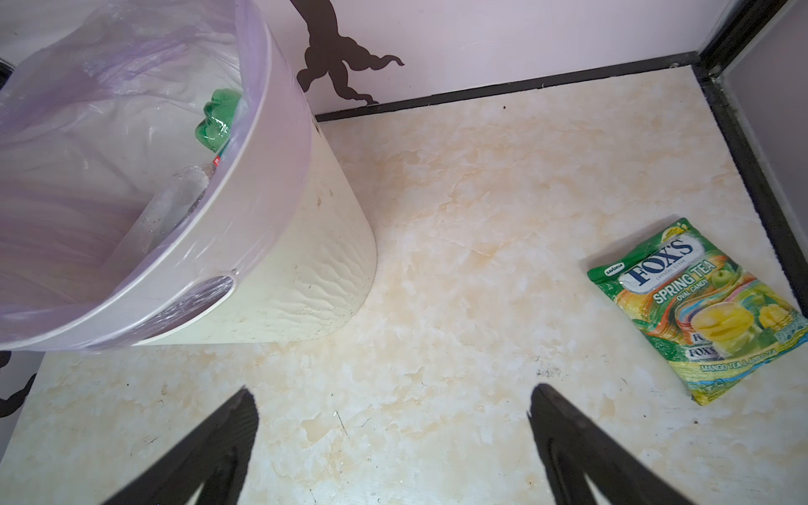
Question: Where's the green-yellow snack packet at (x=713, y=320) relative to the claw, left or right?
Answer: right

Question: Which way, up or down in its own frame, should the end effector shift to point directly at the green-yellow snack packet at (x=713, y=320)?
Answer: down

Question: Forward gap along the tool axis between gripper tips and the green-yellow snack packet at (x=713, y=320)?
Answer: 165 millimetres

